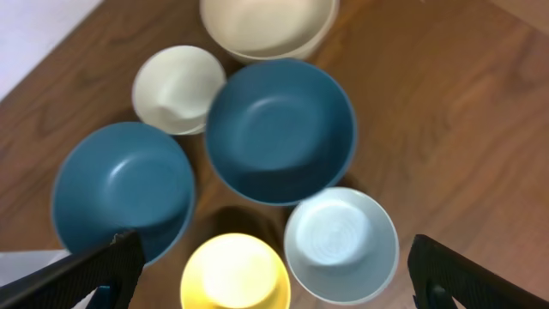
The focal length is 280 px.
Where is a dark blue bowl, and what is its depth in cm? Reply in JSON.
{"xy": [280, 127], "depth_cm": 37.2}
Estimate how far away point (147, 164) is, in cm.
37.9
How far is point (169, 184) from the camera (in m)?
0.372
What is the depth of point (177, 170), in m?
0.371
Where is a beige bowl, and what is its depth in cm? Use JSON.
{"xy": [263, 29], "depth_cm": 40.4}
